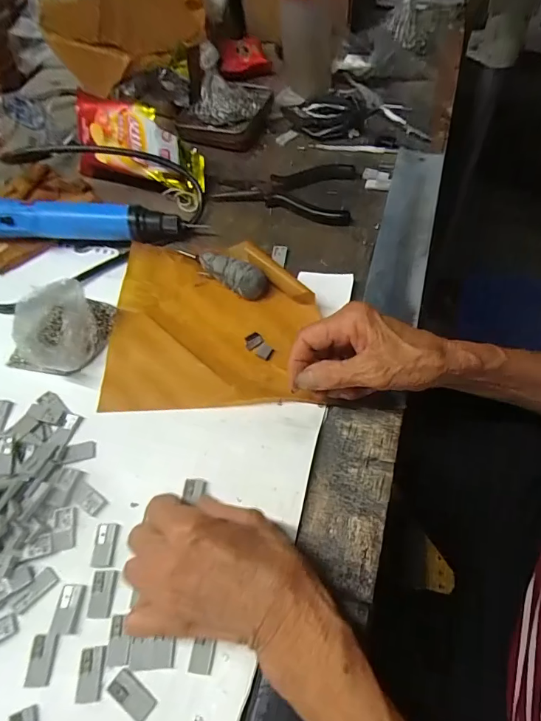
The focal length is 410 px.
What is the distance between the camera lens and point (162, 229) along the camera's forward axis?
450mm

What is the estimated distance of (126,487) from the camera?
1.033 ft

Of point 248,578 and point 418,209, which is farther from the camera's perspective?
point 418,209

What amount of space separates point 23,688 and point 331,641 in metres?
0.195

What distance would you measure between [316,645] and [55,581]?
0.622 ft

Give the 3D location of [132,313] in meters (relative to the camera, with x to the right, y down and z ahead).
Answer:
(-0.123, -0.040, 0.401)

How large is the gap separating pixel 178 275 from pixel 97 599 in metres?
0.285

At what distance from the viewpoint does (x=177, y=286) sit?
422mm

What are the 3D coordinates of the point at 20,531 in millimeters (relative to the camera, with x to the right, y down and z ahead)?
(-167, 118, 295)

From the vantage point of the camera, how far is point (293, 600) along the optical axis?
0.648 ft

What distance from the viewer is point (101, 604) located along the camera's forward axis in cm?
27.2

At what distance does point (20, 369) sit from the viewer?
1.284 feet

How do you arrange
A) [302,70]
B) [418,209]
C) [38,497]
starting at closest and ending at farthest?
[38,497], [418,209], [302,70]

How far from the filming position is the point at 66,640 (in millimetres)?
263

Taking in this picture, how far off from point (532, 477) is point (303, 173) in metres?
0.410

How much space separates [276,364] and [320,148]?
1.078 feet

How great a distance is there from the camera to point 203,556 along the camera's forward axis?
0.675 ft

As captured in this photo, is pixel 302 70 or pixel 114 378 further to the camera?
pixel 302 70

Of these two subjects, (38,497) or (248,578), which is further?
(38,497)

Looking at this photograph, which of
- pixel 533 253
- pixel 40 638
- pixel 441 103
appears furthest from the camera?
pixel 533 253

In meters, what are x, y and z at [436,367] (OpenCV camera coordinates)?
(0.113, 0.006, 0.267)

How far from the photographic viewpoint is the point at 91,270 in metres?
0.455

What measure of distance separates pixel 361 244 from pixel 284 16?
1.166ft
